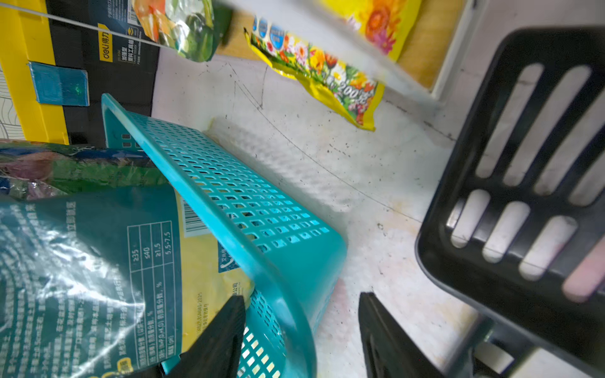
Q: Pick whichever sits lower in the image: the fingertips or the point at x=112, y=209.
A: the fingertips
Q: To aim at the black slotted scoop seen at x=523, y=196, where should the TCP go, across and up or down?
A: right by 11 cm, up by 4 cm
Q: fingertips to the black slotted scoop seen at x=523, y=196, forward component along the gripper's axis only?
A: 3 cm
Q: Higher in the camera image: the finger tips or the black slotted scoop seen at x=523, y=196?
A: the black slotted scoop seen at x=523, y=196
